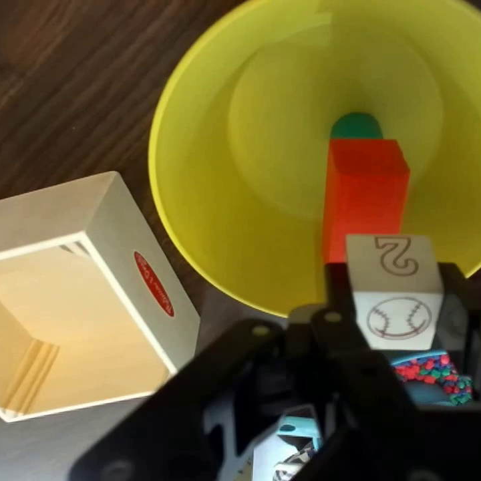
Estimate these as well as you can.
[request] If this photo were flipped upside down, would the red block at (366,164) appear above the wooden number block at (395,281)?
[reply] No.
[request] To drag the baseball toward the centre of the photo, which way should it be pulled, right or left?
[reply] Left.
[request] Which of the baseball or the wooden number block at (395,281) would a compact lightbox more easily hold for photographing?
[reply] The baseball.
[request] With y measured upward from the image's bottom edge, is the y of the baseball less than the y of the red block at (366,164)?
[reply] Yes.
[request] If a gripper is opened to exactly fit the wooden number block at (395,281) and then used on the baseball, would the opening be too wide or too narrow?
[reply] Too wide.
